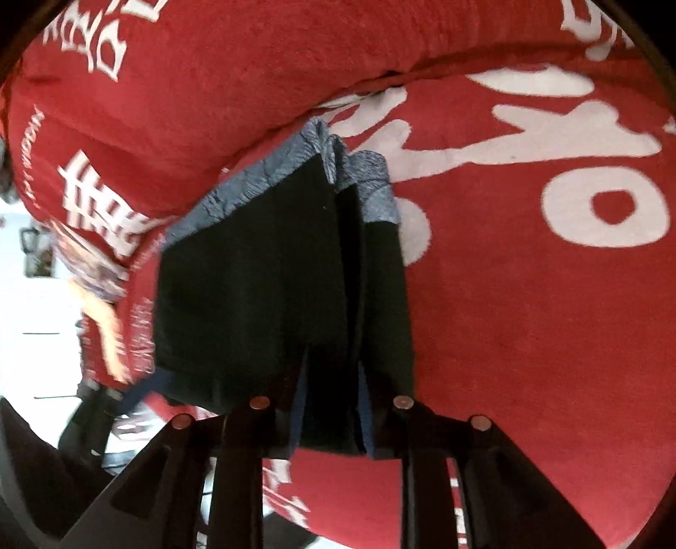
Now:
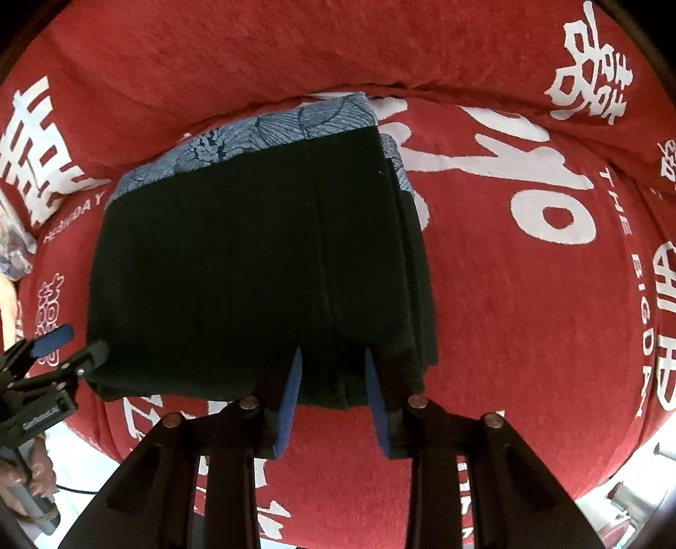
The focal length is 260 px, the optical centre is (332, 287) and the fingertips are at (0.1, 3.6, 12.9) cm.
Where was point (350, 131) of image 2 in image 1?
[297, 169]
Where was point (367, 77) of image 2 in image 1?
[352, 77]
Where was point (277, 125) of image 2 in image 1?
[251, 177]
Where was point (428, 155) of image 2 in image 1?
[432, 152]
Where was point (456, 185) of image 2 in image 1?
[467, 186]
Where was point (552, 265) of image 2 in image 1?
[603, 281]
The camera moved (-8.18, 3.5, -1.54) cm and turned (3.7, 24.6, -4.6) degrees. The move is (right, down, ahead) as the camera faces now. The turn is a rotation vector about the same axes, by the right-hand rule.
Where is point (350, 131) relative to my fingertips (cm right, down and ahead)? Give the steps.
Match in image 1: (297, 169)
Lens distortion: significant, but it mostly cancels in the depth
Corrected for the turn = (297, 169) rotated by (-3.7, -24.6, 4.6) degrees = (182, 165)
Shift in x = 182 - 350 = -168 px
Pixels from centre = 182 - 332 = -150 px
Depth = (focal length * move right - pixels from centre * move ahead) / shift = (260 * (-8.18) - (-150) * (-1.54)) / (-168) = (-2126.8 - 231) / (-168) = -2357.8 / (-168) = 14.0 cm
Right of the camera: about 1.1 cm
Down from the camera: about -9.7 cm
From the fingertips = (right, down, depth) - fingertips = (1.1, -9.7, 14.0) - (0.1, 3.6, 12.9) = (1.0, -13.3, 1.1) cm
Between the fingers? no
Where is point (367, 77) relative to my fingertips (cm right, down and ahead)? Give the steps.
Match in image 1: (352, 77)
Lens distortion: significant, but it mostly cancels in the depth
Corrected for the turn = (352, 77) rotated by (-3.7, -24.6, 4.6) degrees = (255, 92)
Shift in x = 255 - 367 = -112 px
Pixels from centre = 255 - 332 = -77 px
Depth = (focal length * move right - pixels from centre * move ahead) / shift = (260 * (-8.18) - (-77) * (-1.54)) / (-112) = (-2126.8 - 118.58) / (-112) = -2245.38 / (-112) = 20.0 cm
Right of the camera: about 3.6 cm
Down from the camera: about -21.6 cm
From the fingertips = (right, down, depth) - fingertips = (3.6, -21.6, 20.0) - (0.1, 3.6, 12.9) = (3.5, -25.2, 7.1) cm
Between the fingers? no
